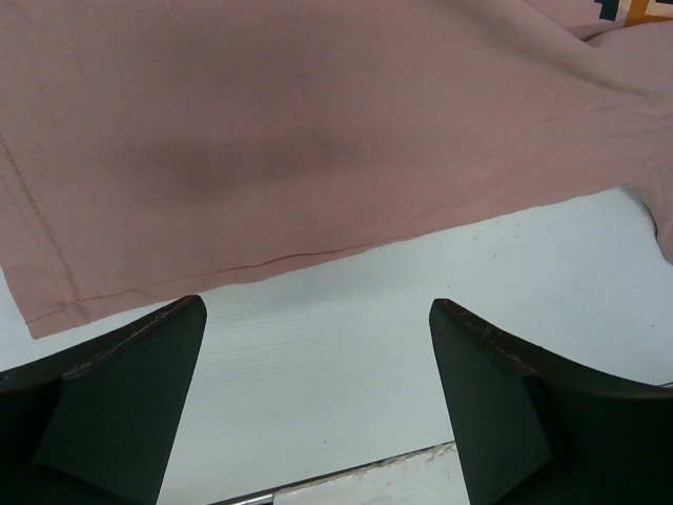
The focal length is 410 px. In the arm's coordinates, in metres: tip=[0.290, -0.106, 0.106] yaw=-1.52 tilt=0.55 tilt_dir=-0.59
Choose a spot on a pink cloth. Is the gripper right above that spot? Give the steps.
Pink cloth: pixel (195, 144)
Spot straight below the gripper: (267, 223)
Error right in the image ~ -0.032 m
Error up in the image ~ 0.045 m
Image right, in the arm's axes = (cos(yaw), sin(yaw)) = (cos(-1.52), sin(-1.52)) = (0.051, -0.999)
Image up, in the arm's axes = (-sin(yaw), cos(yaw)) = (0.999, 0.051)
Move = error right * image right + error up * image up = -0.032 * (0.051, -0.999) + 0.045 * (0.999, 0.051) = (0.043, 0.034) m
Target = tip + move = (0.290, -0.106) + (0.043, 0.034) = (0.333, -0.072) m
Distance to move = sqrt(0.043**2 + 0.034**2) = 0.055 m
Lined up (within 0.02 m)? 0.055 >= 0.02, so no
